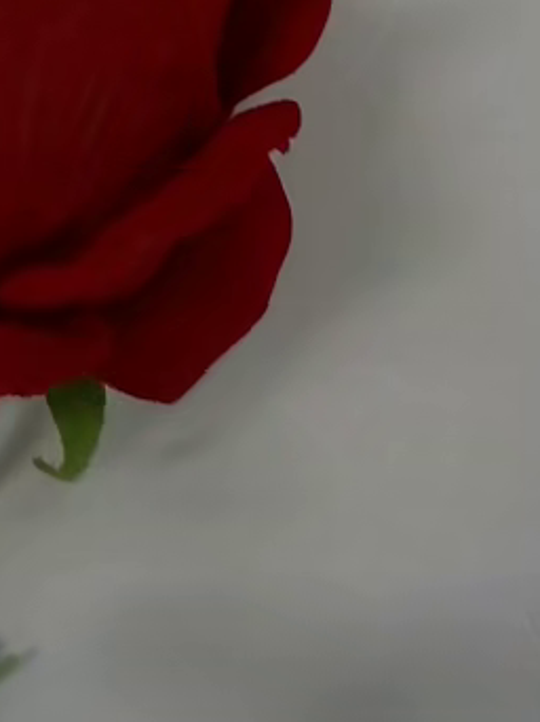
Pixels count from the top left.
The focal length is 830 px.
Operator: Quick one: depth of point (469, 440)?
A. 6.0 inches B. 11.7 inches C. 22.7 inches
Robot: A
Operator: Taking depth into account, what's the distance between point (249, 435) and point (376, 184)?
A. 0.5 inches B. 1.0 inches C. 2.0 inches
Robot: C
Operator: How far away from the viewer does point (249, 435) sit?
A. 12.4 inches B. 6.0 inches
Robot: B
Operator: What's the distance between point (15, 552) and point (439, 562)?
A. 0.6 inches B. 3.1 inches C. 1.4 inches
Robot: B
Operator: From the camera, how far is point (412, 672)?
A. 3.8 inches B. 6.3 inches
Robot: B
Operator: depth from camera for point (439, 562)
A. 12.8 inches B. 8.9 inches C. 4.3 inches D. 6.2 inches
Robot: D
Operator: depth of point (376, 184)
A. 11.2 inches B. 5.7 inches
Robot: B
